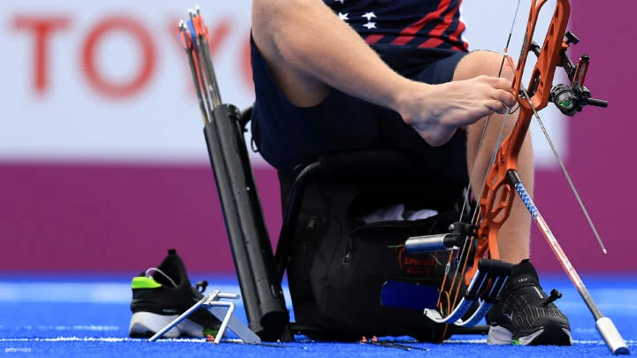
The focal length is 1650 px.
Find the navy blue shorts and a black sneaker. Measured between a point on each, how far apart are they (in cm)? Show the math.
Navy blue shorts: pixel (352, 118), depth ≈ 297.3 cm
Black sneaker: pixel (168, 302), depth ≈ 313.4 cm
Offset in the image plane ≈ 48.9 cm
Depth offset = 313.4 - 297.3 = 16.1 cm
Total distance = √(offset in the image plane² + depth offset²) = √(48.9² + 16.1²) = 51.5 cm
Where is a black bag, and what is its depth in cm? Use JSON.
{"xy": [366, 258], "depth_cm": 296.8}
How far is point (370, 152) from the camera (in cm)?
299.5
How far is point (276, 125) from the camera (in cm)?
303.9
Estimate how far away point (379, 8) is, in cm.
309.8
